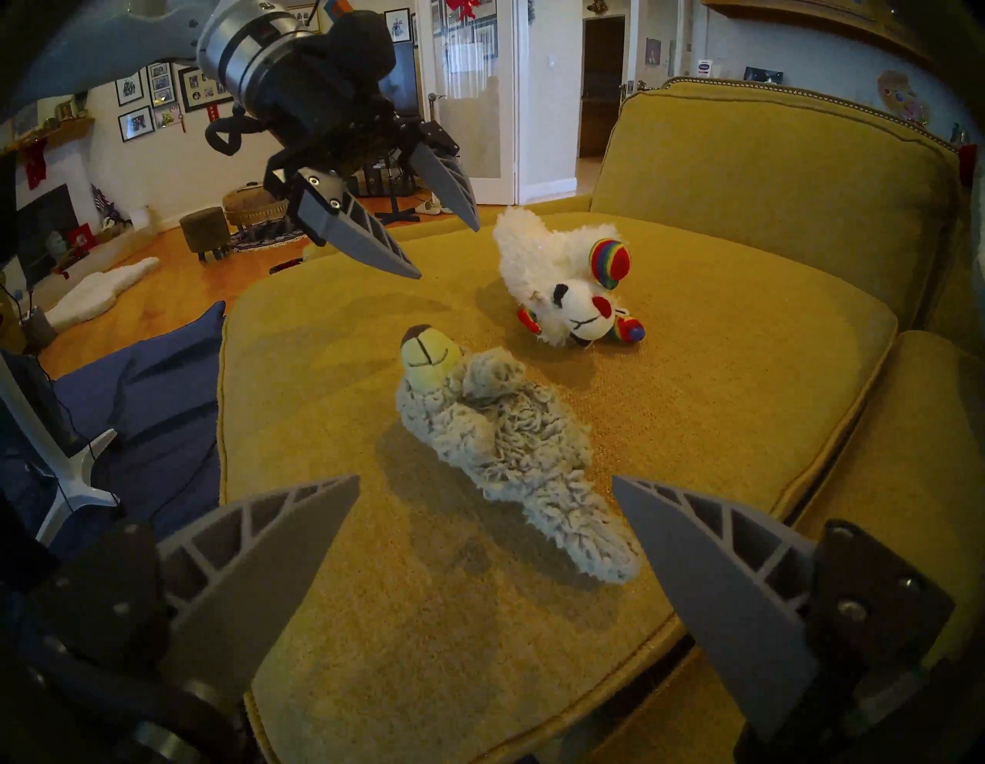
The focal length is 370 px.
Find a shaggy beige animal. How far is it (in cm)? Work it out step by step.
Position in the image: (495, 432)
Edges: (402, 343), (630, 538)
Span in the image = √((630 - 402)² + (538 - 343)²) = 300 px
True span ≈ 13.4 cm
Distance = focal length · true span / span in the image = 370 · 13.4 / 300 = 16.5 cm
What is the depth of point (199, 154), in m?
3.441
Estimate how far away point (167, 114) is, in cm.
304.0
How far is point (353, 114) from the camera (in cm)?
21.7
